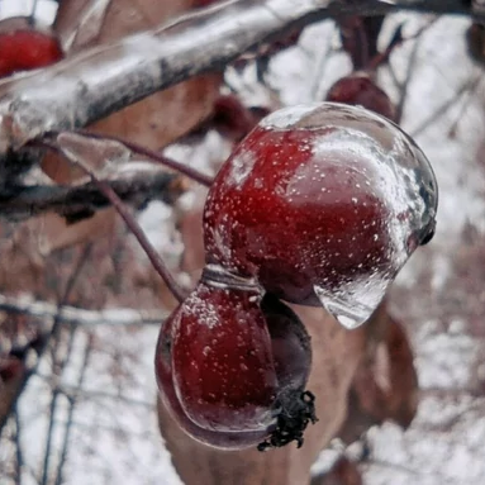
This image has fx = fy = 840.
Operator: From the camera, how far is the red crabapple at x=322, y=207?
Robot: 6.2cm.
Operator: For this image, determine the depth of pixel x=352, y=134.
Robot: 6.4cm.
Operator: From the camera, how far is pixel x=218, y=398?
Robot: 6.5cm.
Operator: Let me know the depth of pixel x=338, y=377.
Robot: 13.4cm.
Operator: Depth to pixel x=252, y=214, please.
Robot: 6.3cm.
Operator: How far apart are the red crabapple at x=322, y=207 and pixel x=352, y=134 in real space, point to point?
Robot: 0.7cm.
